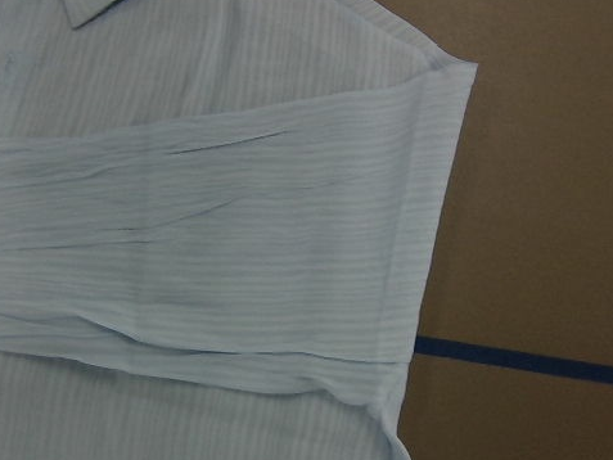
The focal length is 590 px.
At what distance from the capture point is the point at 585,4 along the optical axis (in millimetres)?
376

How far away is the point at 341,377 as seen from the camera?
1.036 feet

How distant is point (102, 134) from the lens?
336mm

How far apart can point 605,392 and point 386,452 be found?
12.8 cm

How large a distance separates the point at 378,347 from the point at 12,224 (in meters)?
0.212

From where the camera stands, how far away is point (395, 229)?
0.333m

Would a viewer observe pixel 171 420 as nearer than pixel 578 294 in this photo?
Yes

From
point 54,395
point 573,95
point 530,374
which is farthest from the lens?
point 573,95

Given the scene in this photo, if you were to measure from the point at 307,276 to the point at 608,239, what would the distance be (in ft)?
0.573

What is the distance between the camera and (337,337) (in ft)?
1.053

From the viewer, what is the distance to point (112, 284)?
12.58 inches

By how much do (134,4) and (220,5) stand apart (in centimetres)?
5.1

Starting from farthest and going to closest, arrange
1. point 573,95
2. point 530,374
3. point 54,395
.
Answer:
1. point 573,95
2. point 530,374
3. point 54,395

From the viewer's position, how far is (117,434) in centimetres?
30.6

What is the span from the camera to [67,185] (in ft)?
1.078

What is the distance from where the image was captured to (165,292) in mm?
322

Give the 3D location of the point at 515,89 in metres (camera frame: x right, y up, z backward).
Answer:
(0.124, 0.083, -0.362)

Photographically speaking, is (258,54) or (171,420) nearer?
(171,420)

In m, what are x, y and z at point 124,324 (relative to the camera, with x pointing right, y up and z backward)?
(-0.098, -0.051, -0.314)

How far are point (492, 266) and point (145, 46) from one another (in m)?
0.237

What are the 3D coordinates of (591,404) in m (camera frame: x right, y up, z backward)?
(0.157, -0.096, -0.333)

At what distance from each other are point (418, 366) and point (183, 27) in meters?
0.237

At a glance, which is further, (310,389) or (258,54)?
(258,54)
